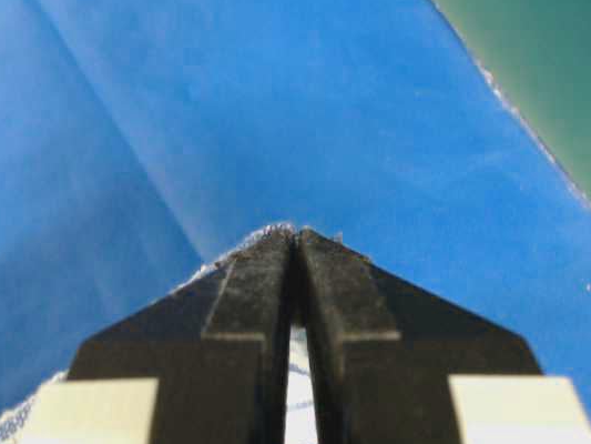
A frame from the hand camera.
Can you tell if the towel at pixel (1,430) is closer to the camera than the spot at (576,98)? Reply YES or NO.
YES.
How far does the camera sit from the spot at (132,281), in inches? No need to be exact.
The camera is 13 inches from the spot at (132,281).
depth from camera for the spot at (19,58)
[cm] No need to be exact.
Roughly 36 centimeters from the viewpoint.
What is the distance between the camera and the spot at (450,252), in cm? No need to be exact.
Roughly 34 centimeters from the viewpoint.
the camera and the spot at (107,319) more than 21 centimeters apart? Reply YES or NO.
YES.
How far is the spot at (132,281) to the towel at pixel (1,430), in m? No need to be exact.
Looks like 0.08 meters.
